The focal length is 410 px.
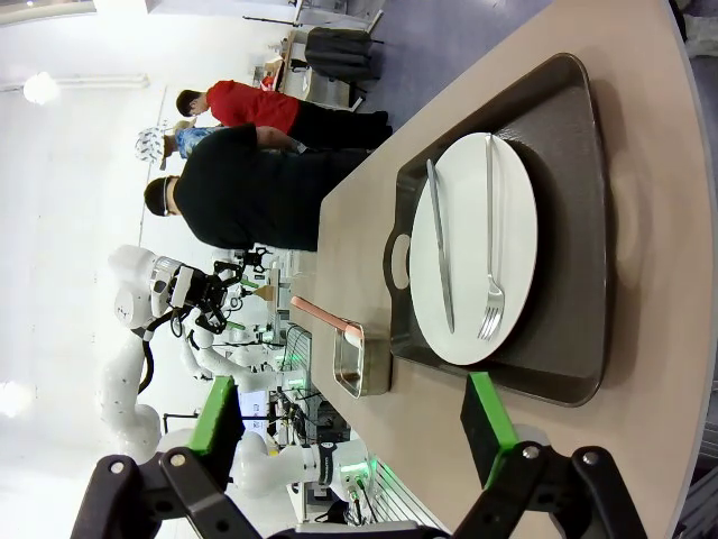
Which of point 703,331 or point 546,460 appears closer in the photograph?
point 546,460

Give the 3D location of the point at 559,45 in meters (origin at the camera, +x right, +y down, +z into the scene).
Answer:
(0.195, -0.226, 0.322)

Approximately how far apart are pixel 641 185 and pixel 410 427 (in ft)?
1.53

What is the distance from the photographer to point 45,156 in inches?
146.21

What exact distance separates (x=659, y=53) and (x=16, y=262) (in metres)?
5.55

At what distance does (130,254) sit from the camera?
77.0 cm

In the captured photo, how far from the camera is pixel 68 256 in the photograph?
388.1 cm

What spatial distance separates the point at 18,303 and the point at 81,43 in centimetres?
324.1

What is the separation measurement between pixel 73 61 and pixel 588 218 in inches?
221.23

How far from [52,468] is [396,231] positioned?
18.465 ft

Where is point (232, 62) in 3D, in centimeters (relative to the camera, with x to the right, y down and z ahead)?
(-153.8, -253.3, 421.2)

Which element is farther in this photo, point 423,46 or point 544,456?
point 423,46

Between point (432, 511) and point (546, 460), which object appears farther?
point (432, 511)

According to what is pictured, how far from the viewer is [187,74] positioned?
417.7 centimetres

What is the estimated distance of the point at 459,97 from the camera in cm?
51.0

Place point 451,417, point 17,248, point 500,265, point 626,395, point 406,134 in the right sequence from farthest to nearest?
point 17,248 > point 406,134 > point 451,417 > point 500,265 > point 626,395

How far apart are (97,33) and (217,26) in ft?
5.04

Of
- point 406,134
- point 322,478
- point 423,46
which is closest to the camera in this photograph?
point 406,134

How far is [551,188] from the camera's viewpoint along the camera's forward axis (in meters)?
0.34

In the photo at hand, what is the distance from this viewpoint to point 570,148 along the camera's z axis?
31.3cm

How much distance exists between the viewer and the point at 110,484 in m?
0.07

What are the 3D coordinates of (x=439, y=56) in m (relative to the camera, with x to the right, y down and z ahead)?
(0.514, -1.444, 2.387)

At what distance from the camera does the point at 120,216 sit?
409.6 cm
